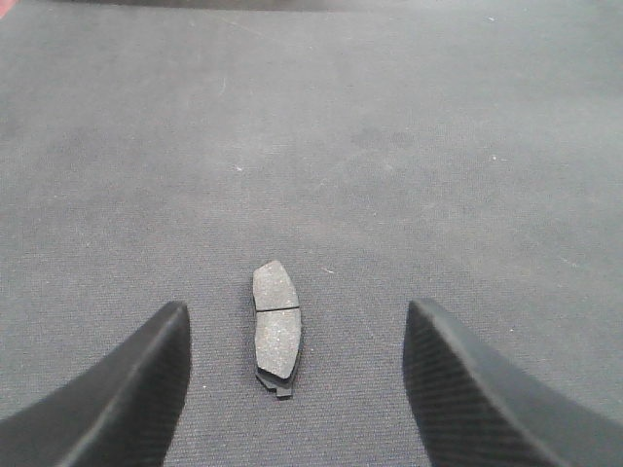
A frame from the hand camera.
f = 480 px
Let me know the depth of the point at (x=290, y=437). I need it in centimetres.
30.4 centimetres.
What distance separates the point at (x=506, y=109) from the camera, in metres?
0.602 metres.
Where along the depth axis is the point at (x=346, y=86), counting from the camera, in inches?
24.9 inches.
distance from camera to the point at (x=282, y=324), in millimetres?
347 millimetres.
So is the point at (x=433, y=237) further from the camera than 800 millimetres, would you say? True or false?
False.
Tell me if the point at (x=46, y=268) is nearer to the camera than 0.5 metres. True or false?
True.
